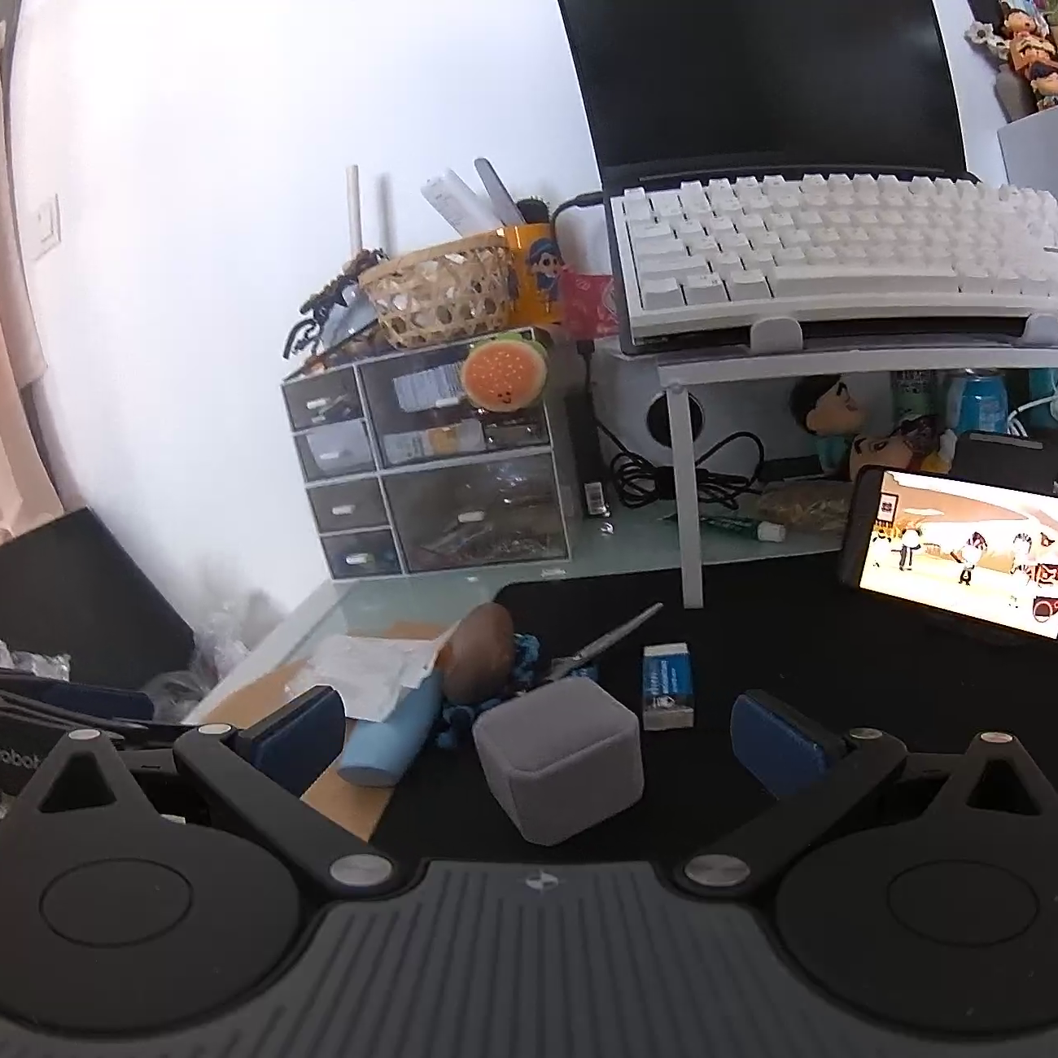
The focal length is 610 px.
Operator: To put the raised stand near (690,487) dead centre, is aiming the camera a bit more to the right the correct fix?
Robot: yes
Operator: Pick the item nearer the photo's right edge: the eraser or the lit phone?
Robot: the lit phone
Operator: Suppose I flip the picture like a mirror. Where does the eraser land relative to the lit phone: right or left?
Robot: right
